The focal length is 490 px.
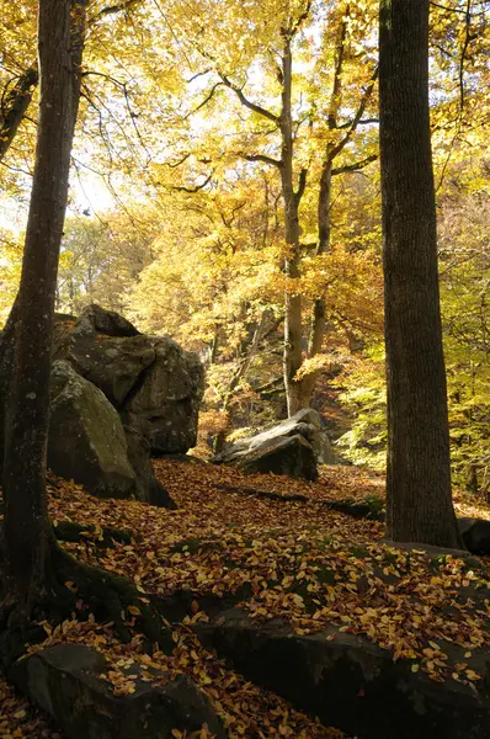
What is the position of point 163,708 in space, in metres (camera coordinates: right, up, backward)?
(-0.51, -2.11, -3.03)

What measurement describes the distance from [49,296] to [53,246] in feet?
1.29

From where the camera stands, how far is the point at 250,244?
17.8m

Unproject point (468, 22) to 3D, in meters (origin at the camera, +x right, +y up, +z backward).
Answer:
(2.88, 4.47, -6.29)

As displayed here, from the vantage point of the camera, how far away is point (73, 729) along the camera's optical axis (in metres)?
3.03

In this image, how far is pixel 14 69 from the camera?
34.0ft

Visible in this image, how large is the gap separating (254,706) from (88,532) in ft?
7.12

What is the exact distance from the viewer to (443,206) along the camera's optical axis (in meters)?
19.5

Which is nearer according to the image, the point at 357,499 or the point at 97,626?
the point at 97,626

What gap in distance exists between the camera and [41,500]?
3.78m

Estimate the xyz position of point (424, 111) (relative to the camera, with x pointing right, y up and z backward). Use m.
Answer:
(1.99, 2.86, -5.41)

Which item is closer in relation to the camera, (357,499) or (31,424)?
(31,424)

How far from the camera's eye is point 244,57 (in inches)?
488

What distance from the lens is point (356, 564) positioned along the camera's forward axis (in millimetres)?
4660

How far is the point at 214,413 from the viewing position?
17391 mm

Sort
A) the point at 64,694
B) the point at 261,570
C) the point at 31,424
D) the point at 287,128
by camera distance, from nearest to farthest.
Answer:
the point at 64,694, the point at 31,424, the point at 261,570, the point at 287,128

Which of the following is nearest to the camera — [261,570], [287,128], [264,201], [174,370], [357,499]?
[261,570]

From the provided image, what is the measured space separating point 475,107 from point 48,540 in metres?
9.63

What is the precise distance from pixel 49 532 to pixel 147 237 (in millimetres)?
5653

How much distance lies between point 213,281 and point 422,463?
13.1m

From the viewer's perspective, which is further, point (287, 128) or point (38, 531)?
point (287, 128)

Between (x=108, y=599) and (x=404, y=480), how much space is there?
10.8 ft

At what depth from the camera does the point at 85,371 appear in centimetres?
960
